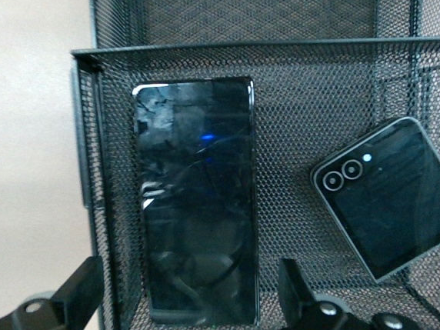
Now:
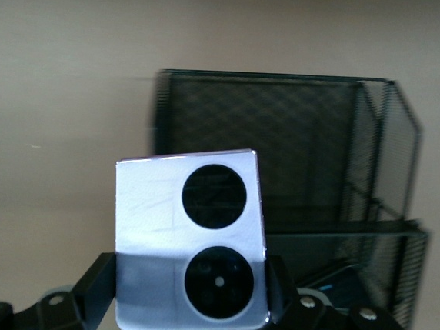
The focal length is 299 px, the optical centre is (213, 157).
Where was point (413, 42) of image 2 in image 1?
out of view
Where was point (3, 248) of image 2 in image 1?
out of view
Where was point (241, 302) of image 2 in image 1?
moved
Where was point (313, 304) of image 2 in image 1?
on the gripper
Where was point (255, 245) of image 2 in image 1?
moved
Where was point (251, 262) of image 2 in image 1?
moved
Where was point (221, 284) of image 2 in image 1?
moved
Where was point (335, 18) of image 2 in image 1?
out of view
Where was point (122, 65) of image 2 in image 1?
out of view
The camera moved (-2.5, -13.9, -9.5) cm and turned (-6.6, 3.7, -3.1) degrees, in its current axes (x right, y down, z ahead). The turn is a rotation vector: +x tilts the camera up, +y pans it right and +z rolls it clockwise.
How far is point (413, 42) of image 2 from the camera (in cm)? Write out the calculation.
Same point in image 1: out of view, so can't triangulate
Estimated depth ≈ 37.2 cm
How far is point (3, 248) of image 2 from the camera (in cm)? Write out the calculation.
Same point in image 1: out of view, so can't triangulate
Estimated depth ≈ 40.0 cm
